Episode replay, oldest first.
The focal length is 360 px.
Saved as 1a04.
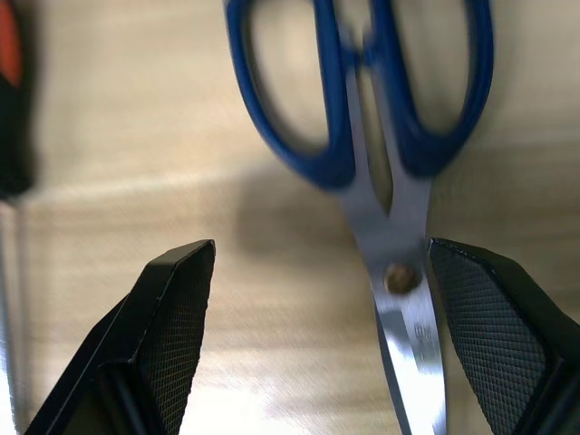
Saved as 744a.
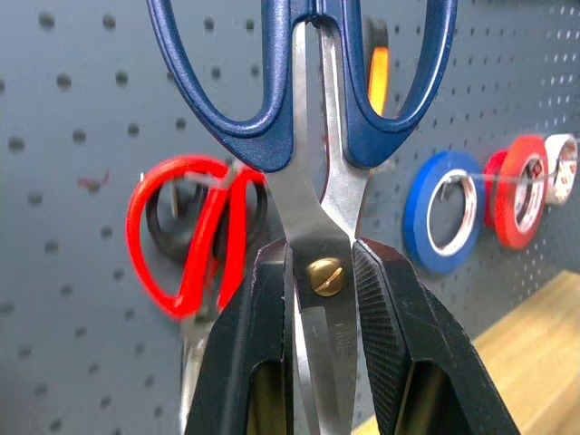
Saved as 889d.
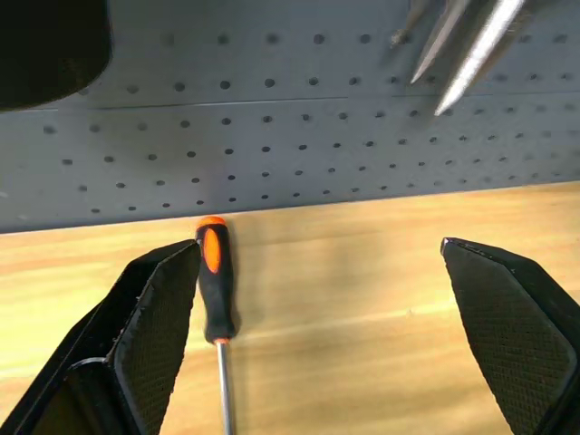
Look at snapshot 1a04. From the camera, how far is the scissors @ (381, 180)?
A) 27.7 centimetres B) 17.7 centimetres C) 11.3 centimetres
C)

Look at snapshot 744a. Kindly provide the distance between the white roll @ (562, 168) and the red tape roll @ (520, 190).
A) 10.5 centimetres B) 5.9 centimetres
A)

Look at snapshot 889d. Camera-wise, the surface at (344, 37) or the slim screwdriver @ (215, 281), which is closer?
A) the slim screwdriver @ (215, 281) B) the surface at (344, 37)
B)

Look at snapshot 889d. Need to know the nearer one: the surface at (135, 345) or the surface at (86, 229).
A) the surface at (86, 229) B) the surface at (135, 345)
B)

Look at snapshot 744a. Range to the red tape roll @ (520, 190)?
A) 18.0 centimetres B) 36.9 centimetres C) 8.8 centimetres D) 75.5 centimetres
B)

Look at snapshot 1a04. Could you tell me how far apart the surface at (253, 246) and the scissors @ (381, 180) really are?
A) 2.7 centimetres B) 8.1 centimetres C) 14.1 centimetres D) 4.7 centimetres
D)

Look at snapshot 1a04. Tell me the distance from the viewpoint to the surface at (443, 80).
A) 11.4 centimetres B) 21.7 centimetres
A)

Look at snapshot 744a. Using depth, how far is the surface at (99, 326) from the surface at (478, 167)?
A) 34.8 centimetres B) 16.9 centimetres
A)

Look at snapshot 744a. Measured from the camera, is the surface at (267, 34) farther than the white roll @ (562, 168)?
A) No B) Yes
A)

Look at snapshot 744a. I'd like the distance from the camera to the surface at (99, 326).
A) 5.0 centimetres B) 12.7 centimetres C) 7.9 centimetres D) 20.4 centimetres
D)

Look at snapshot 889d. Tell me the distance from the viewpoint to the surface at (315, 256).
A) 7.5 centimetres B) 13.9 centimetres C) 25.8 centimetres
C)

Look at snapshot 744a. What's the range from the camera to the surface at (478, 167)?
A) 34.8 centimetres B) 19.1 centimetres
A)

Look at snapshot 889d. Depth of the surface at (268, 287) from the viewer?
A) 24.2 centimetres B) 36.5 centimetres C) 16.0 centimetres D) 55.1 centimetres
A)

